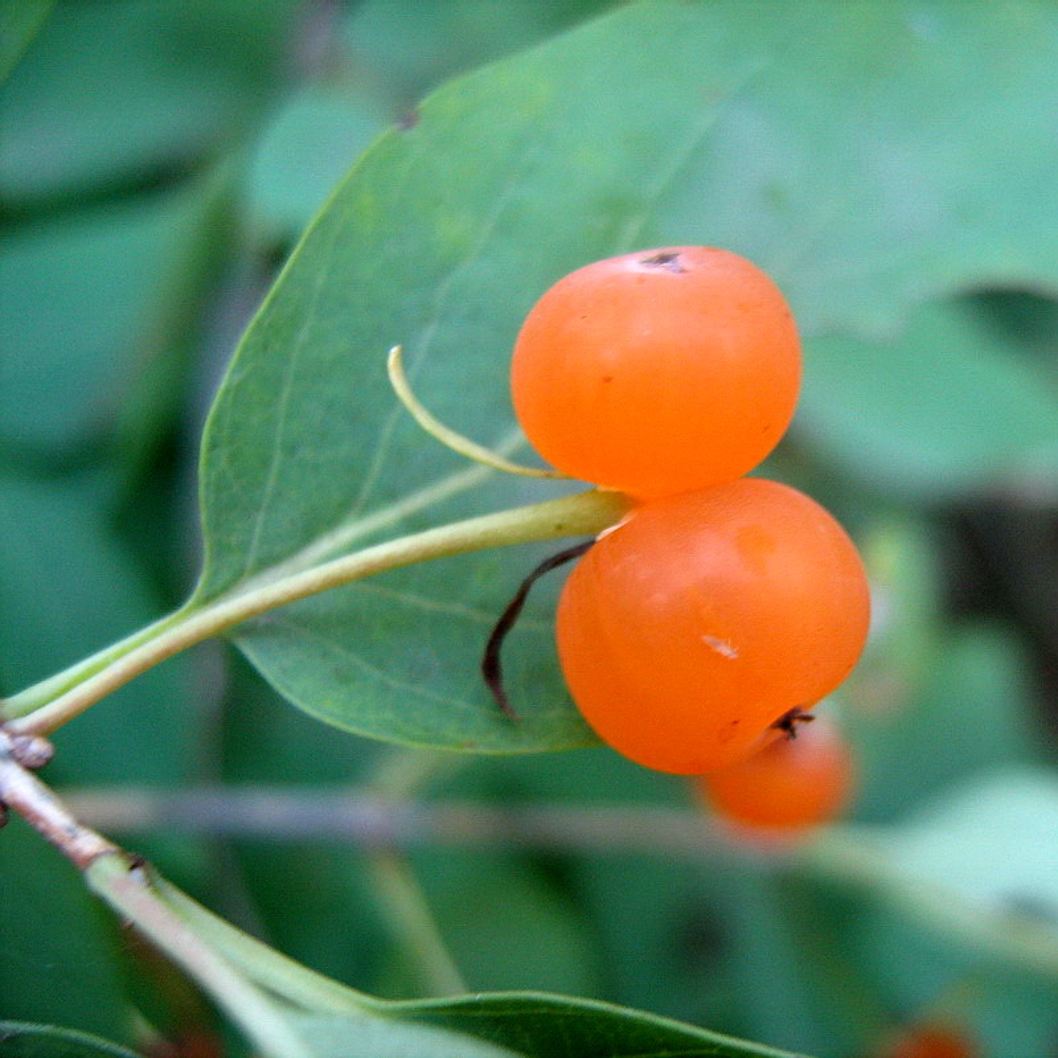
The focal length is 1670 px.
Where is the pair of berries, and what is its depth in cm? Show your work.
Location: (694, 525)
Edges: (639, 255), (734, 763)
Size in pixels = √((734 − 639)² + (763 − 255)²) = 517 px
Physical size ≈ 1.3 cm
Distance = focal length × physical size / size in pixels = 1670 × 1.3 / 517 = 4.2 cm
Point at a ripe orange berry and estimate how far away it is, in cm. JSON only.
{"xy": [710, 623], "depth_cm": 4.2}
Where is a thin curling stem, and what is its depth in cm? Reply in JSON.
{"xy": [509, 623], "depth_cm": 4.7}
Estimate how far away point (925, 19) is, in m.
0.05
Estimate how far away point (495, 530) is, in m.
0.04
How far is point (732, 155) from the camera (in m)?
0.05
